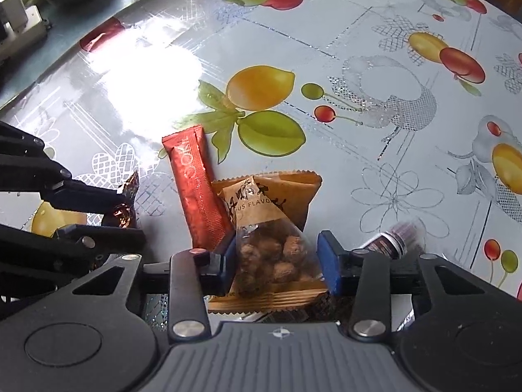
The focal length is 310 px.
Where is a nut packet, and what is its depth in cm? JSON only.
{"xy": [277, 274], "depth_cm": 12.9}
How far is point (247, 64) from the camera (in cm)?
27.5
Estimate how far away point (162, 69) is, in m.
0.270
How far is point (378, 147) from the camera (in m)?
0.232
